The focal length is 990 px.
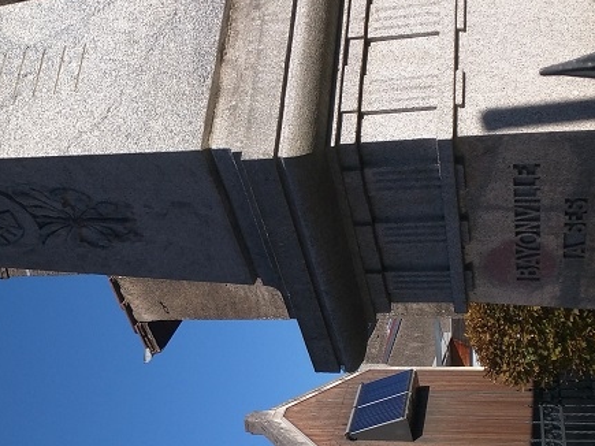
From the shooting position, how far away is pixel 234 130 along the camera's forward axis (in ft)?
15.1

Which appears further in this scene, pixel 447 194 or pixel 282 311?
pixel 282 311

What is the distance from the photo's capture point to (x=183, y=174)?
15.5ft

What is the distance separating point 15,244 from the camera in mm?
5504

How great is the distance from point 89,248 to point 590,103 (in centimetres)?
263

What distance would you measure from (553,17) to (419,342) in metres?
18.1

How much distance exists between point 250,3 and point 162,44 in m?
0.49

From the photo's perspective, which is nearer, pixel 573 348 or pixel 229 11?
pixel 229 11

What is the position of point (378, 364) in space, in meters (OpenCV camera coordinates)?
(1.57, 2.80, 19.98)

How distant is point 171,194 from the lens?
191 inches

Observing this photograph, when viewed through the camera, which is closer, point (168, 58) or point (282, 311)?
point (168, 58)

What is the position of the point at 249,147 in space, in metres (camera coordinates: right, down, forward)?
(-0.22, -0.34, 4.45)

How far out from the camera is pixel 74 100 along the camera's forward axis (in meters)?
4.93

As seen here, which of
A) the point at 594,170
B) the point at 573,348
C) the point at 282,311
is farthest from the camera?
the point at 282,311

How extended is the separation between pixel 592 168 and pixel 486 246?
0.71 m

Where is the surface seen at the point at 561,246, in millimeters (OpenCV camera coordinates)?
(1272, 119, 5049)

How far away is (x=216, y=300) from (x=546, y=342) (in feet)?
16.9

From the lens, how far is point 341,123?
4.68 meters

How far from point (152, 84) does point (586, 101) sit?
198 centimetres

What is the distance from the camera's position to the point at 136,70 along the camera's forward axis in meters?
4.94

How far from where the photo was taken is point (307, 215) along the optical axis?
4.59 metres

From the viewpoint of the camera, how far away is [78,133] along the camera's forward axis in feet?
15.8

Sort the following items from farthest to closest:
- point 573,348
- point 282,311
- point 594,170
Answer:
point 282,311 → point 573,348 → point 594,170
